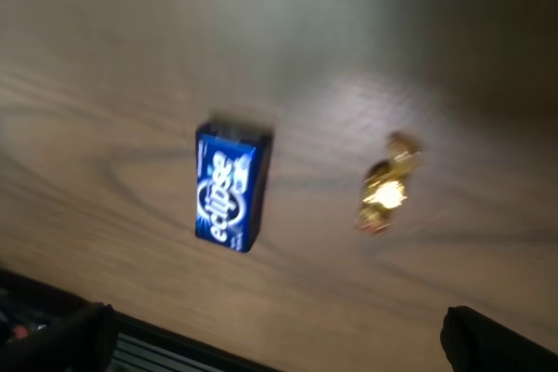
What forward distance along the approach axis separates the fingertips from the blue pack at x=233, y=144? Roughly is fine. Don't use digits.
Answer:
eleven centimetres
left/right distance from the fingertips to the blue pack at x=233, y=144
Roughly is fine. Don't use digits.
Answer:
left three centimetres
